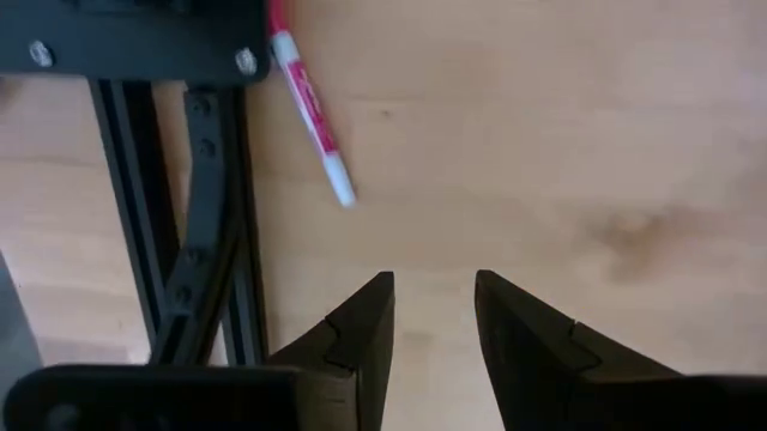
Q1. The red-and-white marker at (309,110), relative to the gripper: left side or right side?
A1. left

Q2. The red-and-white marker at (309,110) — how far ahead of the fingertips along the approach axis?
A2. roughly 11.7 centimeters

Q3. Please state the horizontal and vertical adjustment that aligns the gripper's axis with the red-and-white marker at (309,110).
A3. left 5.1 centimeters, then up 4.0 centimeters

